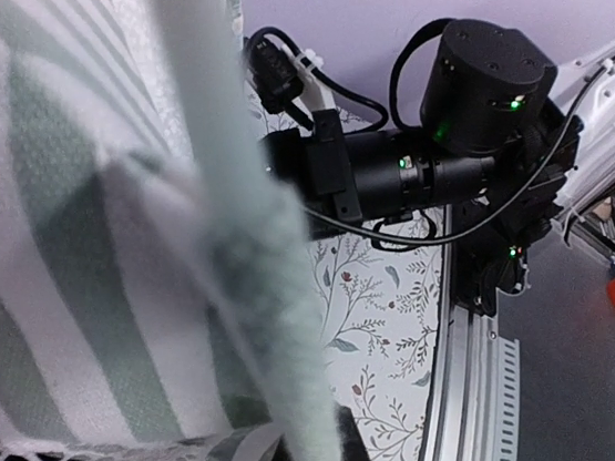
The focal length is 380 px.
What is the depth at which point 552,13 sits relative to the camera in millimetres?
398

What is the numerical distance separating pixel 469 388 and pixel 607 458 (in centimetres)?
30.1

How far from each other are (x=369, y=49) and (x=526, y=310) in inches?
17.59

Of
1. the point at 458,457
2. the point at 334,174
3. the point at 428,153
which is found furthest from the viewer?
the point at 458,457

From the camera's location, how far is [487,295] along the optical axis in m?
0.425

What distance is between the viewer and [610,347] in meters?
0.483

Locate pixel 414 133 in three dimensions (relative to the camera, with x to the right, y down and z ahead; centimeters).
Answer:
(6.7, -6.1, 22.4)

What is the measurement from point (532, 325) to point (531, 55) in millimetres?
402

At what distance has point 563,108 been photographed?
0.722 ft

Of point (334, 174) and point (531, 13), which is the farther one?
point (531, 13)

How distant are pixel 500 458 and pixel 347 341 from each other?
0.713 feet

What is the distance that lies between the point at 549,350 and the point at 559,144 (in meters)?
0.346

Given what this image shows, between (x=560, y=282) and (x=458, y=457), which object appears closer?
(x=458, y=457)

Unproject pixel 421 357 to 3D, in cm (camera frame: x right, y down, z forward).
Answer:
(11.6, 13.0, 35.9)

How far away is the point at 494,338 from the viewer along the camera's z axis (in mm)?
404

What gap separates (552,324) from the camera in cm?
45.6

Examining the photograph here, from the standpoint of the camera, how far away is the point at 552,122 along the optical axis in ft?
0.701

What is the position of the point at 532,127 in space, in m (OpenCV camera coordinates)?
(0.143, -0.066, 0.206)

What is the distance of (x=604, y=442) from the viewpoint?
0.365 meters

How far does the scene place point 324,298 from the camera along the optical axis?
1.189ft

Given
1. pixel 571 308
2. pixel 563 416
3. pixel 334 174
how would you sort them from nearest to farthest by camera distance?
pixel 334 174
pixel 563 416
pixel 571 308

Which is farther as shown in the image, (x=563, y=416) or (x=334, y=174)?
(x=563, y=416)

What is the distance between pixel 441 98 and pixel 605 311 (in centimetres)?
62.9
